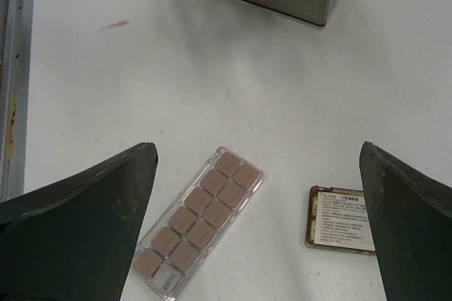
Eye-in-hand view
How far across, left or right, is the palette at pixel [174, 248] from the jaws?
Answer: left 7.5 centimeters
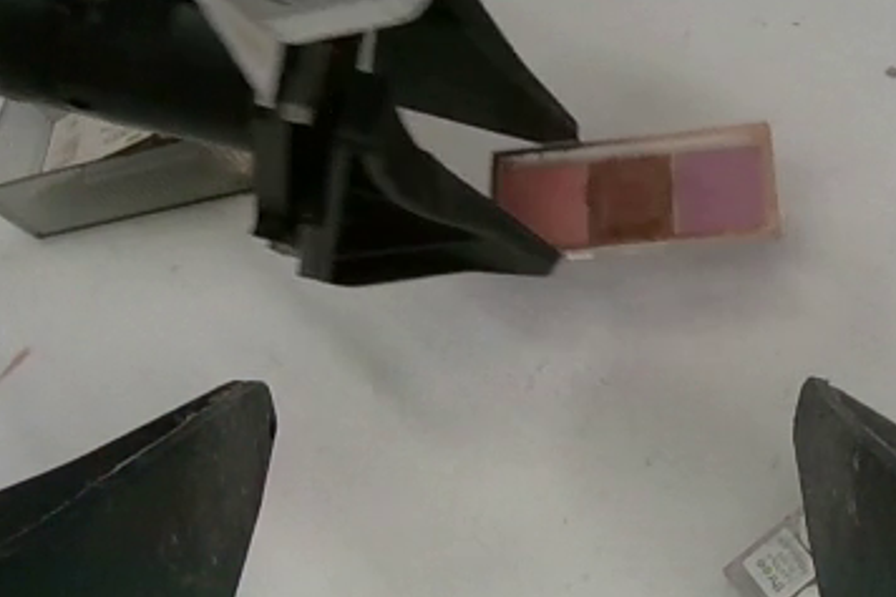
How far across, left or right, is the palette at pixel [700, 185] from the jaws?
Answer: right 5.0 centimeters
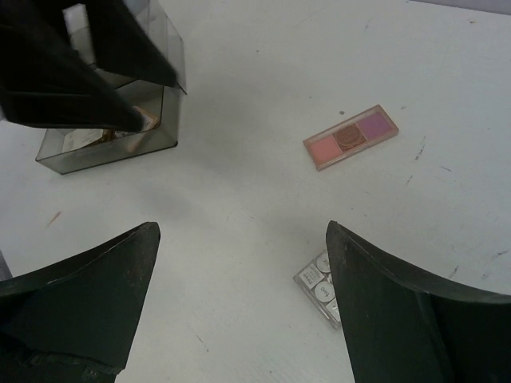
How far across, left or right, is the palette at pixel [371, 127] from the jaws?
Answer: right 14.5 centimeters
